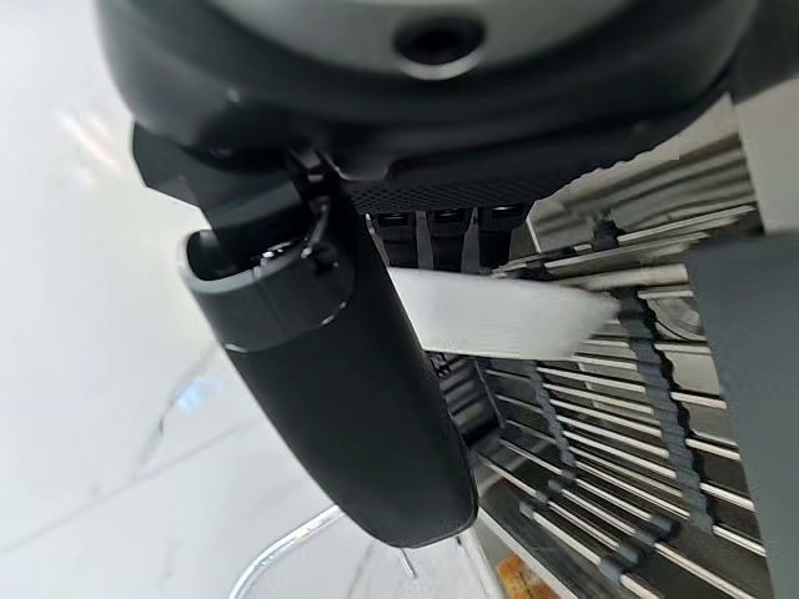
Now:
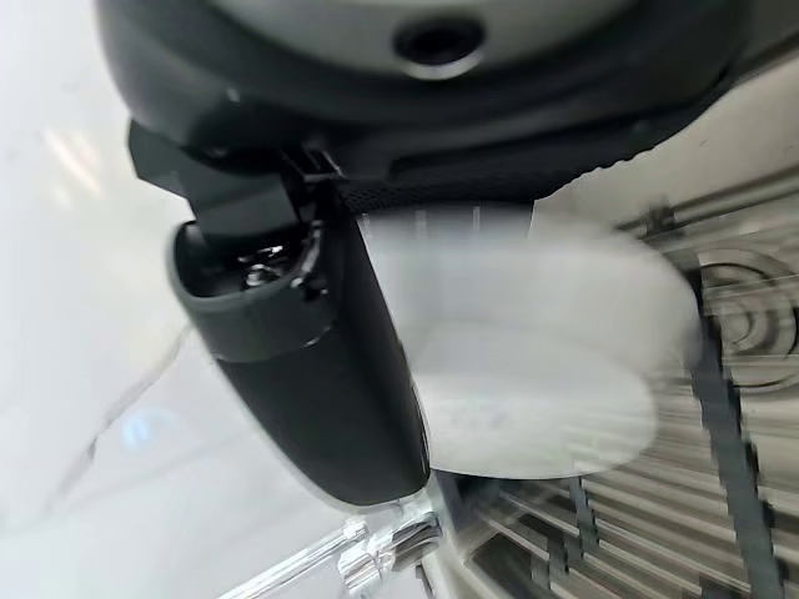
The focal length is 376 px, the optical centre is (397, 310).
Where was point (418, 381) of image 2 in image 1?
hidden
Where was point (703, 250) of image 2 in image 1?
[643, 254]
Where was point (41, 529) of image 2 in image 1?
[129, 494]
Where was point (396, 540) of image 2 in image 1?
hidden
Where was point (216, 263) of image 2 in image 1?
on the gripper
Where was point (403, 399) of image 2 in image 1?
on the gripper
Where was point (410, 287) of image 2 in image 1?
hidden
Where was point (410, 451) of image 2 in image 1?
on the gripper
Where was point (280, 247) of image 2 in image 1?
on the gripper
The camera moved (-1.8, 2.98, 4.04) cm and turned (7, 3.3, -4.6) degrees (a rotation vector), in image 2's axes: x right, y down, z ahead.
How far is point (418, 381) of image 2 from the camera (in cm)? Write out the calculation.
Same point in image 1: hidden, so can't triangulate
Depth ≈ 13.7 cm
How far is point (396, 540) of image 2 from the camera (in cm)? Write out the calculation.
Same point in image 1: hidden, so can't triangulate
Depth ≈ 33.8 cm
